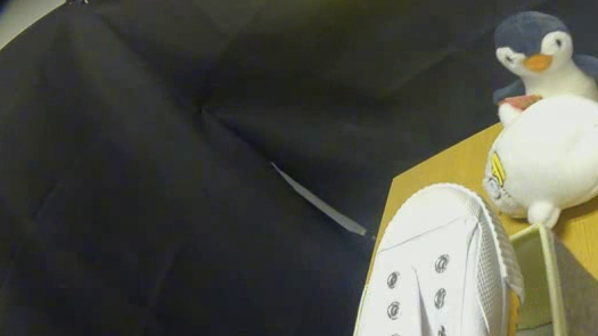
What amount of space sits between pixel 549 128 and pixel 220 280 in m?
0.843

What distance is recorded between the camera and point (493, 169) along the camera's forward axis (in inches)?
16.79

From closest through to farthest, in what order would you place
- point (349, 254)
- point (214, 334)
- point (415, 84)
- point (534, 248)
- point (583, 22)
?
point (534, 248) < point (583, 22) < point (415, 84) < point (214, 334) < point (349, 254)

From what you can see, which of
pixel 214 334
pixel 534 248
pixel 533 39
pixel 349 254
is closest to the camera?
pixel 534 248

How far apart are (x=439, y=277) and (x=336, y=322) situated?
37.05 inches

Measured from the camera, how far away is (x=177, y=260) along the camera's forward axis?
90.4 centimetres

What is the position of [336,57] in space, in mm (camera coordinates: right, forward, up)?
(61, 801, 277)

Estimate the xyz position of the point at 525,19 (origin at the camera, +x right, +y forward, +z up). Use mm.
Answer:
(256, 389, 237)

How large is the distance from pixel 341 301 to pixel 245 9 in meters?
0.911

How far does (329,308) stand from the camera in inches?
38.86

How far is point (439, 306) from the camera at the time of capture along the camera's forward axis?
132 millimetres

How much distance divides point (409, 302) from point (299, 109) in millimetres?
830

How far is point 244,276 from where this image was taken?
95.1cm

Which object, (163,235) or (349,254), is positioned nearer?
(163,235)

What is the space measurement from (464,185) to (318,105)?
434 millimetres

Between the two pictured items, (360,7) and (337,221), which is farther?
(337,221)

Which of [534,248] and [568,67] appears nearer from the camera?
[534,248]

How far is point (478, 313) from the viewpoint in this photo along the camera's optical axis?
112 mm

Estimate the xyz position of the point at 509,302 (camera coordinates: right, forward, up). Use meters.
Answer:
(0.078, 0.116, -0.059)

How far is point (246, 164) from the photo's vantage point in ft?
3.461

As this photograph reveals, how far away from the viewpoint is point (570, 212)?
14.23 inches

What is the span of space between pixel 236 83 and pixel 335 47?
30.2cm

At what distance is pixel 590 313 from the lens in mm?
176
